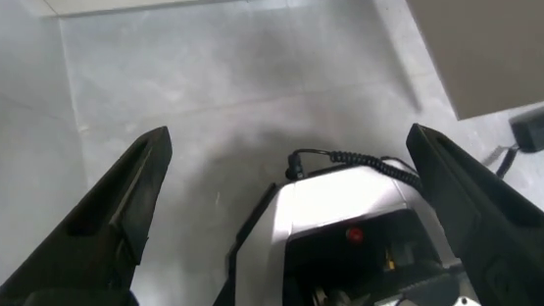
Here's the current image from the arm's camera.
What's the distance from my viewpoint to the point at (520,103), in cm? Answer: 66.3 centimeters.
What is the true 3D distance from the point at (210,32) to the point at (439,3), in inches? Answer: 22.5 inches.
